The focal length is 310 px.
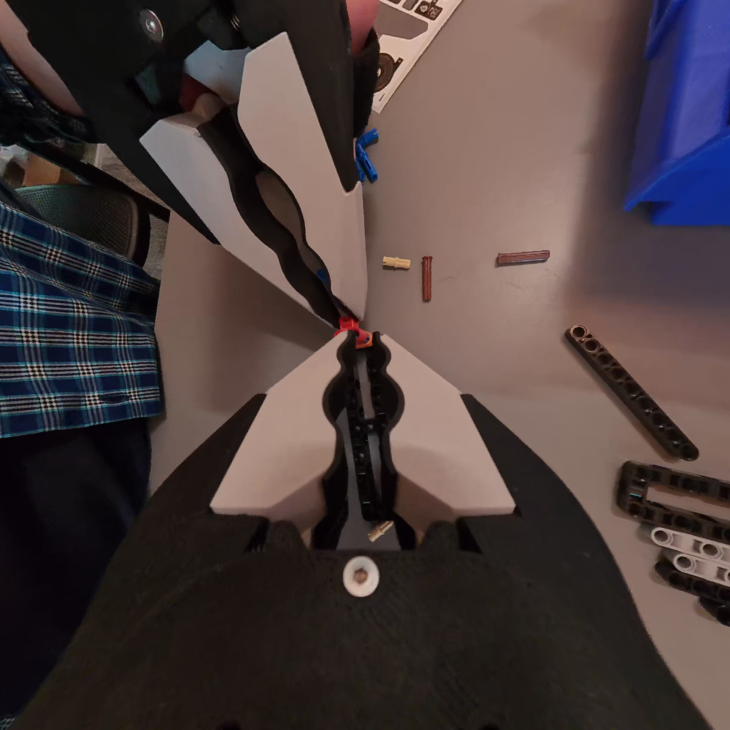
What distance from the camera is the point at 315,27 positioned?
0.257 feet

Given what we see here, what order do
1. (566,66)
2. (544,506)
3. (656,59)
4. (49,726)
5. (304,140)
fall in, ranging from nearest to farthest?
(49,726), (544,506), (304,140), (656,59), (566,66)

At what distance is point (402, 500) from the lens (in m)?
0.07

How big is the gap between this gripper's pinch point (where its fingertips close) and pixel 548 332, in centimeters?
9.2

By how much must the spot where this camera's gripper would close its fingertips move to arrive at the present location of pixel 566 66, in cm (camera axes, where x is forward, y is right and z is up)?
(0.5, 10.3, 13.8)

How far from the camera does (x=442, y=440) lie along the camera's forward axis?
7.9cm

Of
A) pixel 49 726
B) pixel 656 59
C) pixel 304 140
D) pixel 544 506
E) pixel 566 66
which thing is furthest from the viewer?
pixel 566 66

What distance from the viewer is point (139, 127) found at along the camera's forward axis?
10.2cm

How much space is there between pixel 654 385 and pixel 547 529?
0.415ft

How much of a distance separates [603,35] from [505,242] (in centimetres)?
10.8

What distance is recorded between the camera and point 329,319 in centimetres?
15.4

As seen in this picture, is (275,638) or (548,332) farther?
(548,332)

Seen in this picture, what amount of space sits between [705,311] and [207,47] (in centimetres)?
21.7

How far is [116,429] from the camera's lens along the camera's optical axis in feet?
0.71

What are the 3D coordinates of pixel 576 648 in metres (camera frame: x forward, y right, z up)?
(0.042, 0.029, -0.039)

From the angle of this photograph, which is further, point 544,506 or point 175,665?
point 544,506

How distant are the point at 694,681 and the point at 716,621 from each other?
27 millimetres

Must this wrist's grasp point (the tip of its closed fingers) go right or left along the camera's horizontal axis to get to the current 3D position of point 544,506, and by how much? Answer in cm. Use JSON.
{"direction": "right", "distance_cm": 3.7}

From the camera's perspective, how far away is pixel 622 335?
14.4cm

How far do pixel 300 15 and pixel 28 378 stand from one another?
0.706 feet

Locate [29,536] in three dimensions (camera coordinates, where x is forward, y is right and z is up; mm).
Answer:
(177, -194, -99)

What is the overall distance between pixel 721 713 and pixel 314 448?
0.682ft

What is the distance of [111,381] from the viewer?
0.664 ft

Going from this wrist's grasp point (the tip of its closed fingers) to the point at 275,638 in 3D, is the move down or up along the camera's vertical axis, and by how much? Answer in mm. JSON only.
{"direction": "down", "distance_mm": 53}

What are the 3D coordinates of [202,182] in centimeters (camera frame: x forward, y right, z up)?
(11.1, -5.9, 6.6)

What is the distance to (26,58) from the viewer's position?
16.1 cm
